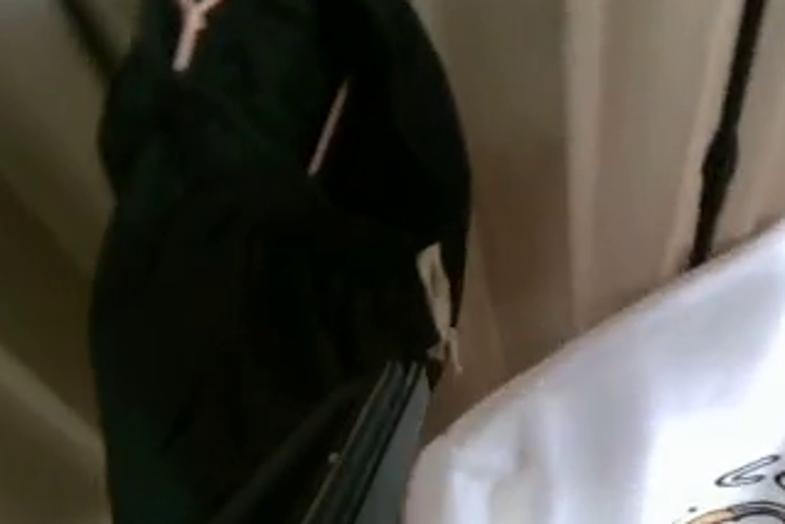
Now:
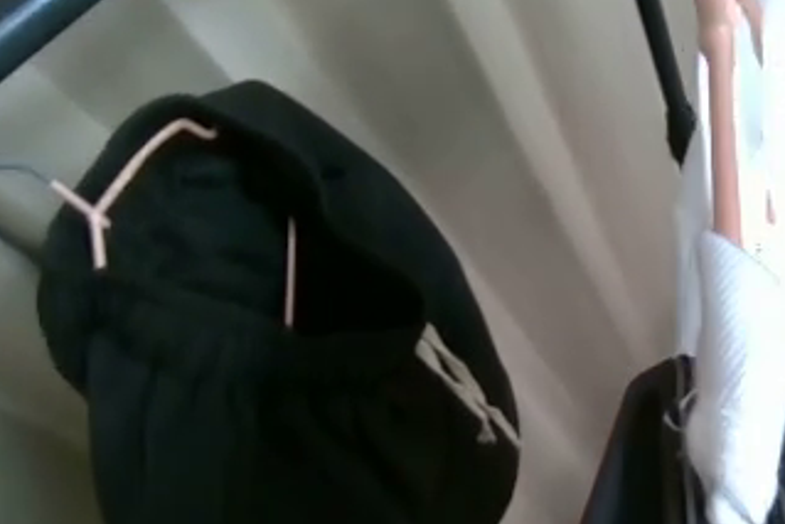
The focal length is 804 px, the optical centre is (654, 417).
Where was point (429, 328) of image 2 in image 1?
[436, 245]
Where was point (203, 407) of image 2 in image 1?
[224, 240]
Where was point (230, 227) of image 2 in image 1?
[292, 66]
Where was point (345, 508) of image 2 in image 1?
[303, 378]
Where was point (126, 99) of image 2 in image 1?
out of view
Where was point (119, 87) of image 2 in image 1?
out of view
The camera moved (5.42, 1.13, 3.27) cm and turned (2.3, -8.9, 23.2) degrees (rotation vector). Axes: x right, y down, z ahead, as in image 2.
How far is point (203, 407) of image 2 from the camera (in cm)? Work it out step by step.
Same point in image 1: (224, 240)
Lens distortion: small
With the camera's turn undone = (224, 240) rotated by (-2.3, 8.9, -23.2) degrees = (347, 430)
Shift in x = 347 − 203 = 144 px
Pixels from centre = 347 − 654 = -307 px
Depth = (focal length × move right − pixels from centre × move ahead) ÷ shift = (804 × 5.42 − (-307) × 3.27) ÷ 144 = (4357.68 − (-1003.89)) ÷ 144 = 5361.57 ÷ 144 = 37.2 cm
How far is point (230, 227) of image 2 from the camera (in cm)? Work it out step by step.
Same point in image 1: (292, 66)
Lens distortion: small
With the camera's turn undone = (292, 66) rotated by (-2.3, 8.9, -23.2) degrees = (342, 257)
Shift in x = 342 − 230 = 112 px
Pixels from centre = 342 − 654 = -312 px
Depth = (focal length × move right − pixels from centre × move ahead) ÷ shift = (804 × 5.42 − (-312) × 3.27) ÷ 112 = (4357.68 − (-1020.24)) ÷ 112 = 5377.92 ÷ 112 = 48.0 cm
